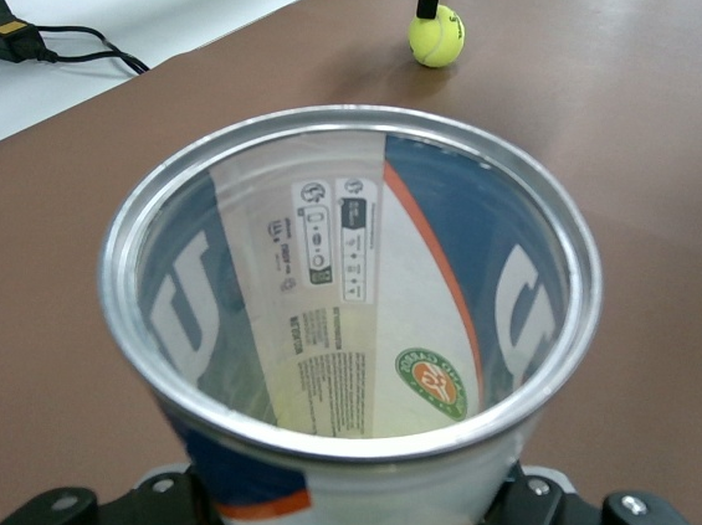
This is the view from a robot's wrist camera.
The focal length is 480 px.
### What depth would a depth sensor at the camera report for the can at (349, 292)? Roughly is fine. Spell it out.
seventeen centimetres

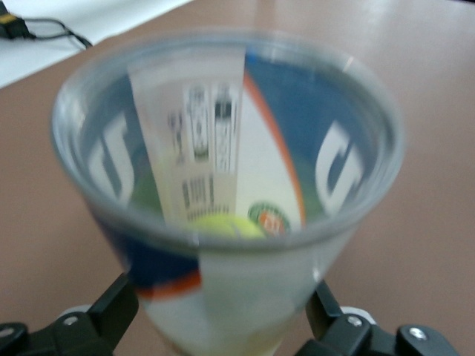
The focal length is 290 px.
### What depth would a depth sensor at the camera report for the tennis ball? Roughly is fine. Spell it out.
twenty-two centimetres

